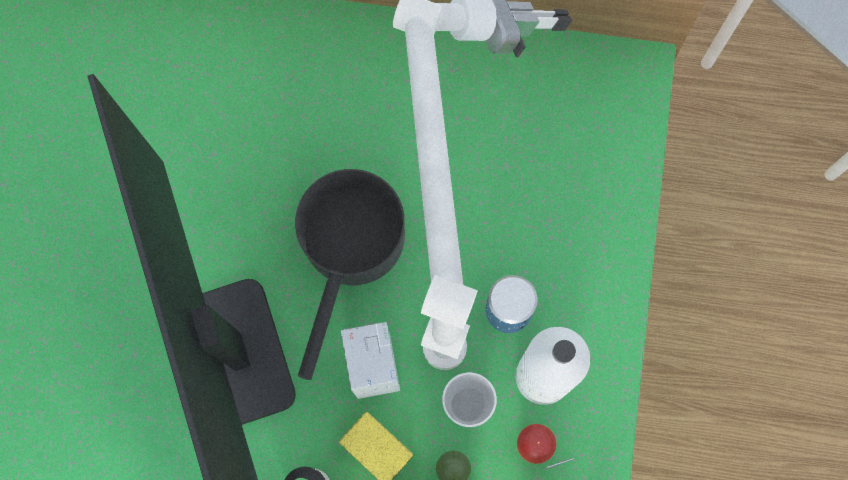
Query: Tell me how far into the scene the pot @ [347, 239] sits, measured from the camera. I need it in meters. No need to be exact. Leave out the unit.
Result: 1.9
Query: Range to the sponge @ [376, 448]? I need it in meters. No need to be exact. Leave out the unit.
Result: 1.8
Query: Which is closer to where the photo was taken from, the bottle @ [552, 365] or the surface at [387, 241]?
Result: bottle @ [552, 365]
